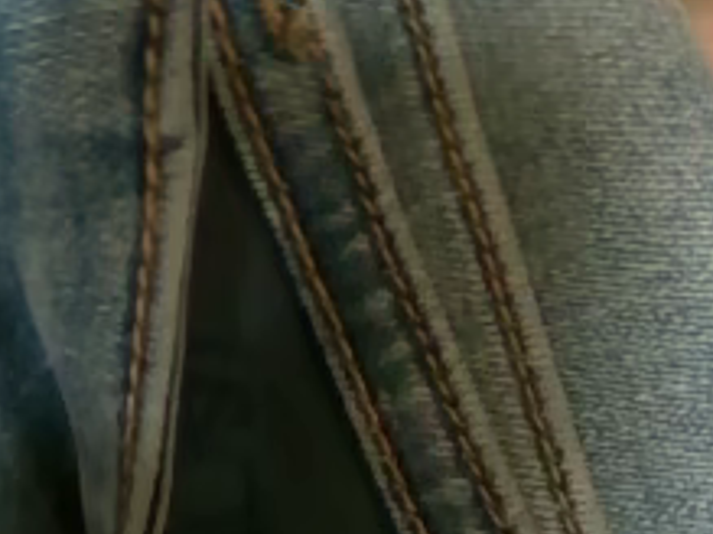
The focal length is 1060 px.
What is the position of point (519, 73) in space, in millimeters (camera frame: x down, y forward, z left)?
(-19, 109, -16)

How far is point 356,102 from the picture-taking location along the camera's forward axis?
4.17 inches

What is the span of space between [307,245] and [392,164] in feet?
0.04

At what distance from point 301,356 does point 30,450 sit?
0.03m

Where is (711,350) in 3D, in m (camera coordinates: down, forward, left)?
(0.008, 0.113, -0.034)

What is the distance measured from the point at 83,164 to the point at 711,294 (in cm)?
6.4

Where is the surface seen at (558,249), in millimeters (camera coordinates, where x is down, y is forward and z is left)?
(-2, 111, -19)

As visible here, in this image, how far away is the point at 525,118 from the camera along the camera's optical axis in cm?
10.9

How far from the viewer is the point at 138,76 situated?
10.4 centimetres

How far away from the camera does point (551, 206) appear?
11.0 cm

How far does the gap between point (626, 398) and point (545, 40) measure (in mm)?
37

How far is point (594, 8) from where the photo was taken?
111mm

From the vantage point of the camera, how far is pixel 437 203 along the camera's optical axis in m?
0.11

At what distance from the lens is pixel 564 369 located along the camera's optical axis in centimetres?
11.1

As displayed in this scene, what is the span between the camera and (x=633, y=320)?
0.11 m

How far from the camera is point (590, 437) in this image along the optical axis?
112 millimetres
